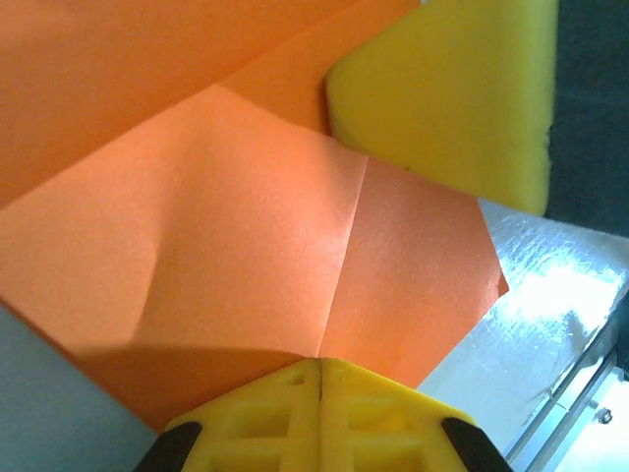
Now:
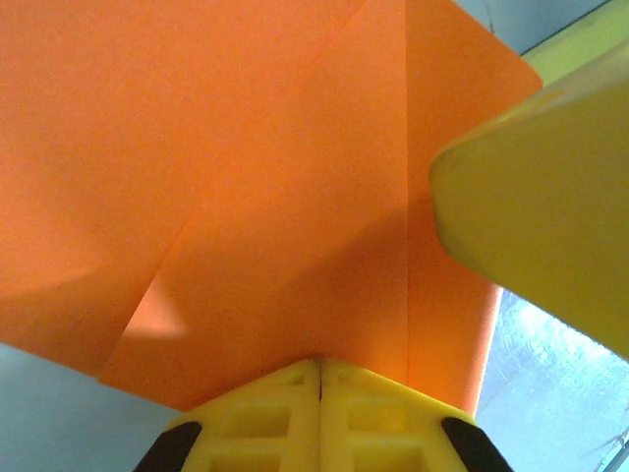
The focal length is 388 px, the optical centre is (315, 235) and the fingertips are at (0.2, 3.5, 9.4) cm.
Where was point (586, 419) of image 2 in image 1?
[520, 373]
